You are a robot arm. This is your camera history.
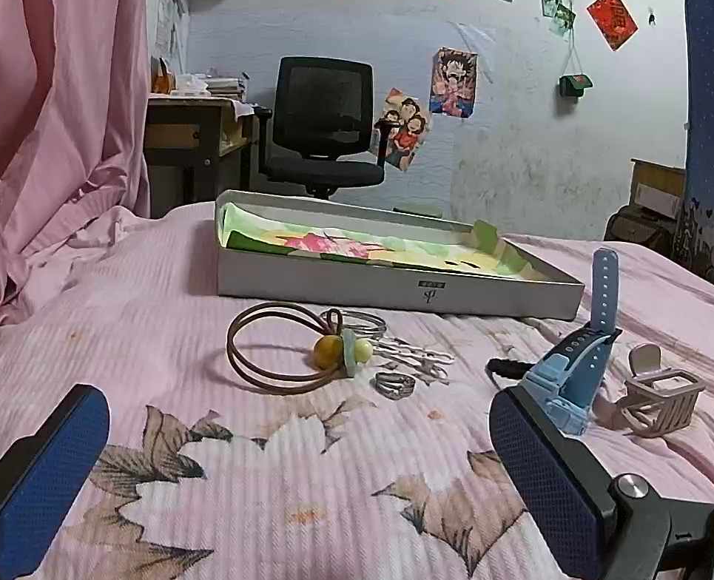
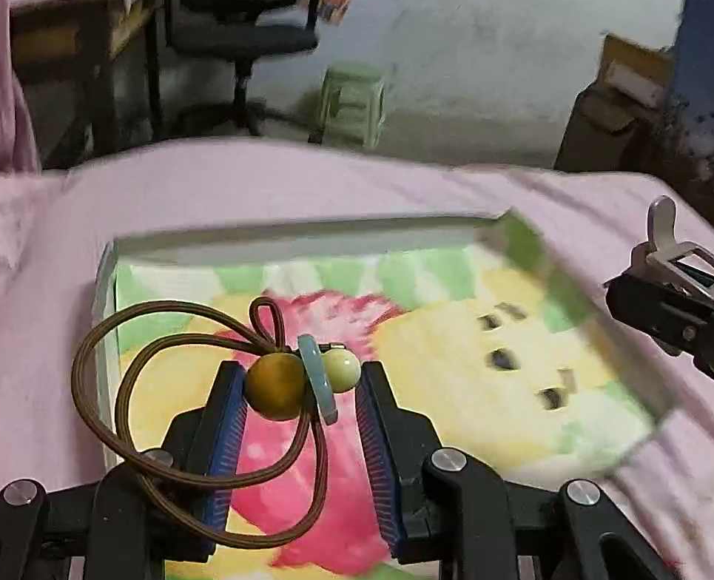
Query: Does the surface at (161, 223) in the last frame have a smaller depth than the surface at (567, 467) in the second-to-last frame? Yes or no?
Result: no
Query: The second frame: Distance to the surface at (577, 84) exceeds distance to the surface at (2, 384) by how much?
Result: 2.16 meters
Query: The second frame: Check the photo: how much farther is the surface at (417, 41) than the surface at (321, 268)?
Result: 1.63 meters
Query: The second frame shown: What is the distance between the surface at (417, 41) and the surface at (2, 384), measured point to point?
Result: 2.23 meters
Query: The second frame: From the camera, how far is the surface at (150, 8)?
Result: 1.19 meters
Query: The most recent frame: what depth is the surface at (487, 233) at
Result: 0.42 meters
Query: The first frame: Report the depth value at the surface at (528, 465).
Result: 0.09 meters
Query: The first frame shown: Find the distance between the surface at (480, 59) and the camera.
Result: 2.19 meters
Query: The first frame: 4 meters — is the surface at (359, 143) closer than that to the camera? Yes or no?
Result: yes
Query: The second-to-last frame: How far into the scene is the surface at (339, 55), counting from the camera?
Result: 2.09 meters
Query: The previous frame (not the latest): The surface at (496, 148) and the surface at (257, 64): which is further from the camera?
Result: the surface at (496, 148)
